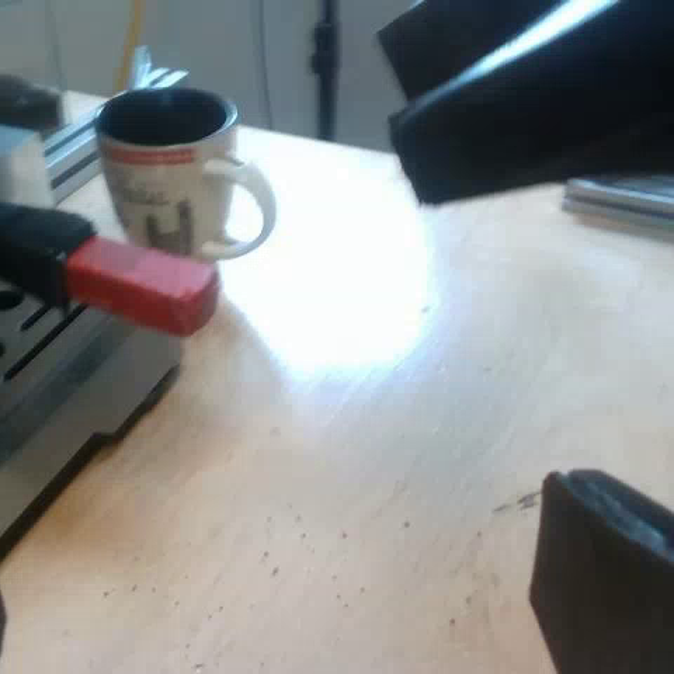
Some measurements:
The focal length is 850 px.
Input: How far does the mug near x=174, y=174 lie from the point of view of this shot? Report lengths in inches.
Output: roughly 18.2in
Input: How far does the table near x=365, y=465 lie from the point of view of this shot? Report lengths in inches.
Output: roughly 15.9in
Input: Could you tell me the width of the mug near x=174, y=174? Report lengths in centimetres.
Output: roughly 7.6cm
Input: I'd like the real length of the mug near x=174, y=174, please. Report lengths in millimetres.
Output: roughly 112mm
